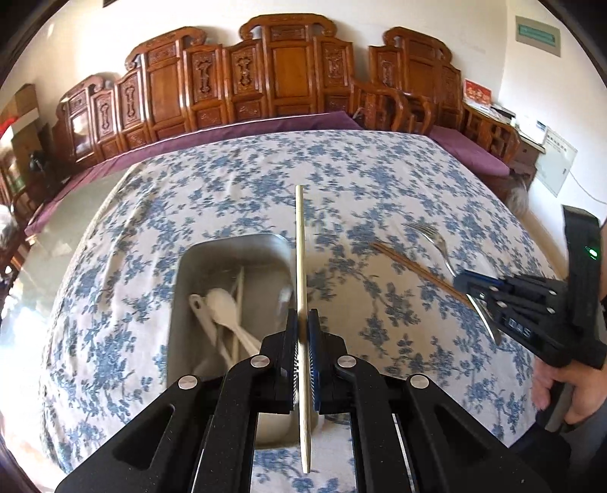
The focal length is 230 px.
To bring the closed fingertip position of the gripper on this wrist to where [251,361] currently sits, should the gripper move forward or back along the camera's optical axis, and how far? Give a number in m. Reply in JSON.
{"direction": "back", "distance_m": 0.050}

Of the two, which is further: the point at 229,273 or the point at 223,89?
the point at 223,89

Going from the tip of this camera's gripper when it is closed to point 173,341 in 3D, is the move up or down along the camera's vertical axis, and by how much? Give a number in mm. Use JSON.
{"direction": "down", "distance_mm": 41}

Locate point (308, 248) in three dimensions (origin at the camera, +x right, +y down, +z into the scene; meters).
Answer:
(0.007, -0.012, 0.314)

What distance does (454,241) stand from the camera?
0.32 metres

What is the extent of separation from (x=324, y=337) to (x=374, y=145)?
0.60 metres

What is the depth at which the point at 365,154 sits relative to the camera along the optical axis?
1.688 feet

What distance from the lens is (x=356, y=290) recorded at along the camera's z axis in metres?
0.27

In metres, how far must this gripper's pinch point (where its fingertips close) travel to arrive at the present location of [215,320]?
0.13

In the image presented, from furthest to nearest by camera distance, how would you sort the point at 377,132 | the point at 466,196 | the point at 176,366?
the point at 377,132
the point at 466,196
the point at 176,366

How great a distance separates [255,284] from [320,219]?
0.15m

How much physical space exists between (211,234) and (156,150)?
3.229ft

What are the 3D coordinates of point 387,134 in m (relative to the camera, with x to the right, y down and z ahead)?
(0.264, -0.390, 0.627)

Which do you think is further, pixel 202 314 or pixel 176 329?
pixel 202 314

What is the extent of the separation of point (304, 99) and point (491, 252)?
117.6 cm

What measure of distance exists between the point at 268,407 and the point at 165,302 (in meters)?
0.25

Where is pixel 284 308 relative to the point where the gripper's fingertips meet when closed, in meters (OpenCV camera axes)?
(-0.020, 0.021, 0.122)

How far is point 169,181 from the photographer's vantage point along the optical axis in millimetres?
455

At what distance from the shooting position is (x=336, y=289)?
0.27m

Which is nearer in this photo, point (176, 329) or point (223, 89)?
point (176, 329)

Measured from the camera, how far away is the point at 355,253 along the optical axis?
308mm

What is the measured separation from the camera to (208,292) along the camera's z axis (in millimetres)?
258

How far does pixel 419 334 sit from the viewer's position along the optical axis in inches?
9.04

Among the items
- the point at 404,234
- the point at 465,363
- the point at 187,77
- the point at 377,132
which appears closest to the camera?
the point at 465,363

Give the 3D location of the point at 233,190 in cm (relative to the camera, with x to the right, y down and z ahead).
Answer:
(-12.9, -12.5, 40.8)

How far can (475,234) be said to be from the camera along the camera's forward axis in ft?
1.10

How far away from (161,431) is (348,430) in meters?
0.18
